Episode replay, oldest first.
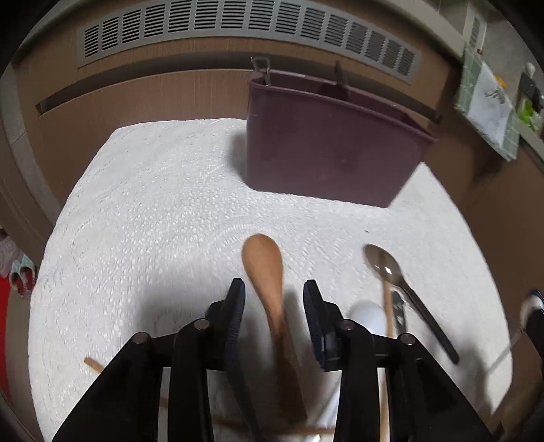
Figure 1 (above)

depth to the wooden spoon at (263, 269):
6in
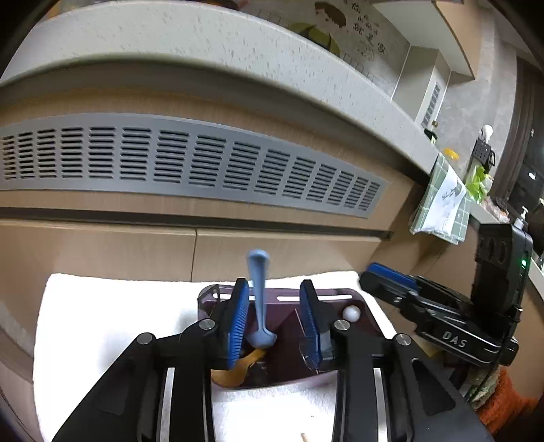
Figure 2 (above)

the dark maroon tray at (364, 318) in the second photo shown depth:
8in
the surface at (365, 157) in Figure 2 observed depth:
11in
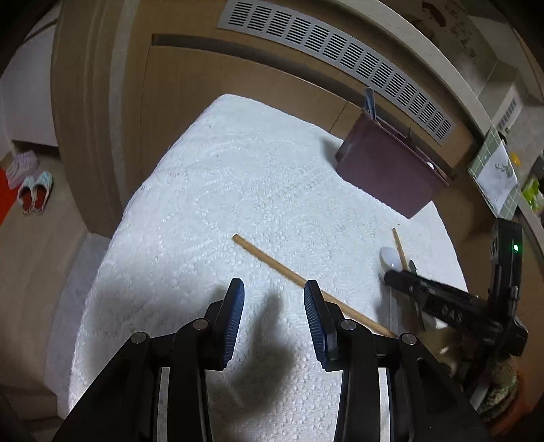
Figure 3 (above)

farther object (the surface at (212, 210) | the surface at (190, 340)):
The surface at (212, 210)
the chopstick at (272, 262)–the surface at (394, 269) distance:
7in
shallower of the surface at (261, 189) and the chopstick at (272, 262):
The chopstick at (272, 262)
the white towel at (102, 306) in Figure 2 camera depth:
7in
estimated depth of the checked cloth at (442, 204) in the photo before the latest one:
17in
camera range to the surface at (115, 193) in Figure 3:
19in
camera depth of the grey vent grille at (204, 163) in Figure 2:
8in
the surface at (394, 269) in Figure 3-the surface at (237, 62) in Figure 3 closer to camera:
The surface at (394, 269) in Figure 3
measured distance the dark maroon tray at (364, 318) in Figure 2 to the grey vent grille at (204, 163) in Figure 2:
10in
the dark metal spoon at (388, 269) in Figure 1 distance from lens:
7in
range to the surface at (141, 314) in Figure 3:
4in
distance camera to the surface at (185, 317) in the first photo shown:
5in
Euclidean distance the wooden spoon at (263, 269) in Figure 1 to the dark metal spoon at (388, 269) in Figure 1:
4in
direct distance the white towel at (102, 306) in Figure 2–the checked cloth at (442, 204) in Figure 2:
29in
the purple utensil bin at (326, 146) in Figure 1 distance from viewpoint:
6in
